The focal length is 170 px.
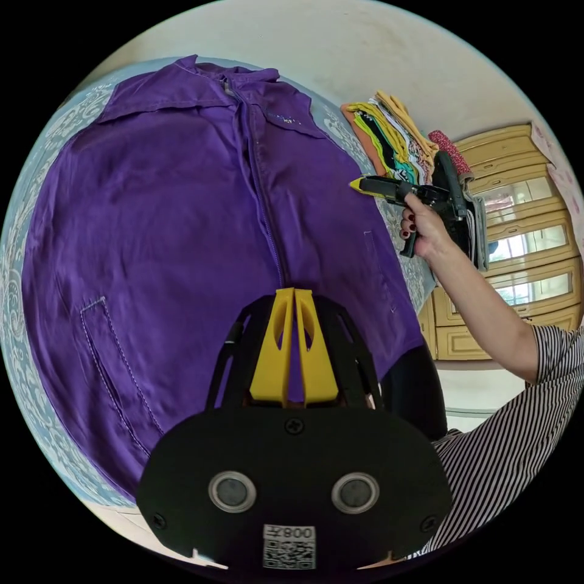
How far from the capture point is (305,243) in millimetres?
225

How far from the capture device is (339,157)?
336 mm

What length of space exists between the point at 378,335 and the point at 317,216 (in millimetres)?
246

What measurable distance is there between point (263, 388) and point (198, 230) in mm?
163

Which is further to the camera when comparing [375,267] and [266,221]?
[375,267]

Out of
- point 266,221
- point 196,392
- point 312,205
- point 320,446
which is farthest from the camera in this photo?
point 312,205

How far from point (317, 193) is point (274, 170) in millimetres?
92

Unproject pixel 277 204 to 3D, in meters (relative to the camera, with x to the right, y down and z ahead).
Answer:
(-0.020, -0.119, 0.203)

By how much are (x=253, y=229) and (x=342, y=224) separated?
18.3cm

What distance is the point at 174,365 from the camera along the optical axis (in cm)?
12.7

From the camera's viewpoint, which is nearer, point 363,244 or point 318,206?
point 318,206

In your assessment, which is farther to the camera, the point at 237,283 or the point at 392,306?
the point at 392,306

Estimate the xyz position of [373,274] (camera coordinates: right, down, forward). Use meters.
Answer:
(0.170, -0.048, 0.338)

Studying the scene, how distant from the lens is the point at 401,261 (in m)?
0.481

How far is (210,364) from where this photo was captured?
0.146m

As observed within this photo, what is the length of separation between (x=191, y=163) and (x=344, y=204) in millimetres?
281

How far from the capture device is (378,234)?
37.6 centimetres

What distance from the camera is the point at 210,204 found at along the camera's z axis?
0.160 m

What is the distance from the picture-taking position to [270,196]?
0.196m

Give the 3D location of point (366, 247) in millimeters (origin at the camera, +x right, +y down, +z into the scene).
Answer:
(157, -105, 338)

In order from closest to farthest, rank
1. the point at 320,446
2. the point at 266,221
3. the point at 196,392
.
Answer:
1. the point at 320,446
2. the point at 196,392
3. the point at 266,221

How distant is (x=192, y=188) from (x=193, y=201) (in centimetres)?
1.7

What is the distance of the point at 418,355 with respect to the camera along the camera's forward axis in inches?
15.93
